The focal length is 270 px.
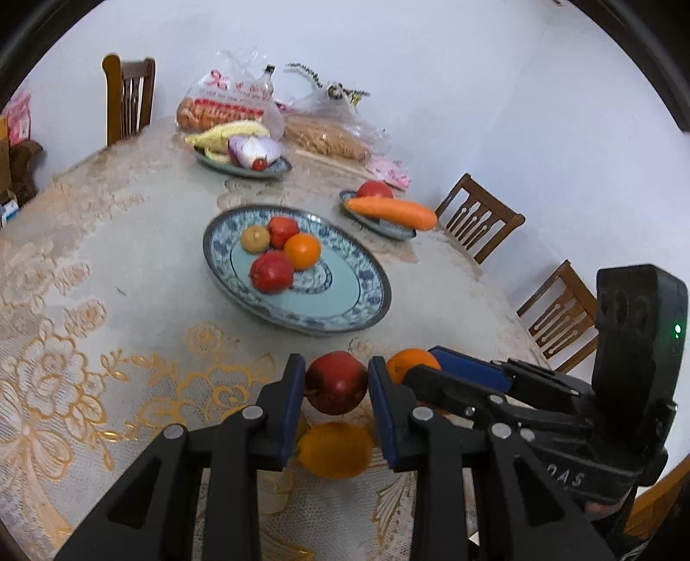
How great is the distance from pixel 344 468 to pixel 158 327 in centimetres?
13.5

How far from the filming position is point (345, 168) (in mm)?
645

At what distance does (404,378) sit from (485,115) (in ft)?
5.717

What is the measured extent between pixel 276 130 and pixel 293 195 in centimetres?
32.2

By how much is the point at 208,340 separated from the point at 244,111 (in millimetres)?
548

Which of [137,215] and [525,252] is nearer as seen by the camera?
[137,215]

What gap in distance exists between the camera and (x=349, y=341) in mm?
204

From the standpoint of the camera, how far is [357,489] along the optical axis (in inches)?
4.67

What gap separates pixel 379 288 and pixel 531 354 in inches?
12.87

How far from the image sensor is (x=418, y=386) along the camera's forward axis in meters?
0.122

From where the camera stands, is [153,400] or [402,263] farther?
[402,263]

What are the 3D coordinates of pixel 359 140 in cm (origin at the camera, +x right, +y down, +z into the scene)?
(7.9, -45.9, 69.0)

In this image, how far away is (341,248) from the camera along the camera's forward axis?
0.288 meters

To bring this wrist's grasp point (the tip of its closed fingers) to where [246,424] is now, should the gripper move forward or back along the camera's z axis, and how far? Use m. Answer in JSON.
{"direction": "back", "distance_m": 0.059}

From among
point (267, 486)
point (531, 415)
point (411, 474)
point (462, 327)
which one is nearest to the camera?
point (531, 415)

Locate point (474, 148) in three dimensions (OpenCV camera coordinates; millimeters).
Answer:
(872, -909, 1282)

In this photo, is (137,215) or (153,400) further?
(137,215)

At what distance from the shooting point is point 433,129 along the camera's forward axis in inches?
46.04

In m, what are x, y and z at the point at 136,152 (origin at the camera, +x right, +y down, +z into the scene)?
(-0.320, -0.232, 0.291)

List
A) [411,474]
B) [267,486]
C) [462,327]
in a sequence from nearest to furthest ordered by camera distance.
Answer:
1. [267,486]
2. [411,474]
3. [462,327]

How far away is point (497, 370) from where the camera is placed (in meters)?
0.134

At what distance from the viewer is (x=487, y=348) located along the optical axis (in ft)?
0.959

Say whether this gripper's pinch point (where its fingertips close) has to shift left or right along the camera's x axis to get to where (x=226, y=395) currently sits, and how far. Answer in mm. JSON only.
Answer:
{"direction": "left", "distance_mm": 60}

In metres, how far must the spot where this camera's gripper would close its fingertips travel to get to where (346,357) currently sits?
0.009

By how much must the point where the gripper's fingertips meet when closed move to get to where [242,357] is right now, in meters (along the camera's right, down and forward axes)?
(-0.056, 0.004, 0.023)

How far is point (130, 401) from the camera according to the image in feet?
0.327

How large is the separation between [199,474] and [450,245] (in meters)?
0.606
